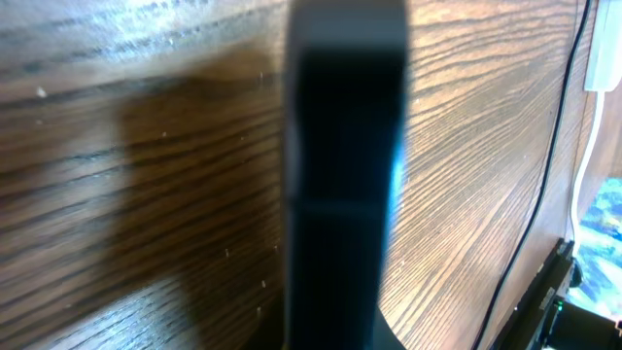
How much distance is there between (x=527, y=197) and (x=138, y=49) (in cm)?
37.1

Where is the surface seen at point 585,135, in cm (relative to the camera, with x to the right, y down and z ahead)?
(39.7, -5.8, 45.2)

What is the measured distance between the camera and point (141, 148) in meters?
0.081

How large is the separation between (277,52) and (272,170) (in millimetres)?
38

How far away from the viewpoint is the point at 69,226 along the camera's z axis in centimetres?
7.5

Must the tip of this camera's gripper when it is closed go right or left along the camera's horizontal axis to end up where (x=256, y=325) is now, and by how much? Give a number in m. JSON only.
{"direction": "left", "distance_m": 0.020}

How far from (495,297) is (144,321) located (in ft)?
1.140

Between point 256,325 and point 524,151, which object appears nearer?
point 256,325

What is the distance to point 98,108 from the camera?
0.073m

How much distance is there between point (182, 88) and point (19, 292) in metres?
0.061

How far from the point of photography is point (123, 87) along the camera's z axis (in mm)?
75

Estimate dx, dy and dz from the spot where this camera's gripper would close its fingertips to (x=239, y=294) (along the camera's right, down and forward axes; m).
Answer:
(-0.024, 0.008, 0.016)

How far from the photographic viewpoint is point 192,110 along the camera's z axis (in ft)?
0.285

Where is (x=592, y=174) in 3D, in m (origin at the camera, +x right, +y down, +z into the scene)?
(0.515, -0.002, 0.573)

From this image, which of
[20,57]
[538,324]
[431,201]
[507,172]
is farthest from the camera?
[538,324]

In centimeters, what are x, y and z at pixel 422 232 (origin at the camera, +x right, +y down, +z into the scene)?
(6.8, 3.5, 19.2)

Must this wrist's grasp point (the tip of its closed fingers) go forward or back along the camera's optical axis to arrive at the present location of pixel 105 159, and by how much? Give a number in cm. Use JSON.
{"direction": "back", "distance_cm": 1.9}

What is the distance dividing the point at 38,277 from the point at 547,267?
1.840 feet

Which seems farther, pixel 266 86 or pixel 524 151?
pixel 524 151

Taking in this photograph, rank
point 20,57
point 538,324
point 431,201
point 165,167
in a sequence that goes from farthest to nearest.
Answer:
1. point 538,324
2. point 431,201
3. point 165,167
4. point 20,57

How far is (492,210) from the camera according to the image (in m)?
0.266

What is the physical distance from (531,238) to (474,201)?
20.4 cm

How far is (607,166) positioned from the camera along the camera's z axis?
676mm

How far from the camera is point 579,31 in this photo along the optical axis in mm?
318

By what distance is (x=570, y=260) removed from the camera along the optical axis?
1.512 ft

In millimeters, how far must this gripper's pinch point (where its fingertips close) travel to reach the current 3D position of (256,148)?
46

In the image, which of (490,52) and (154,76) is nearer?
(154,76)
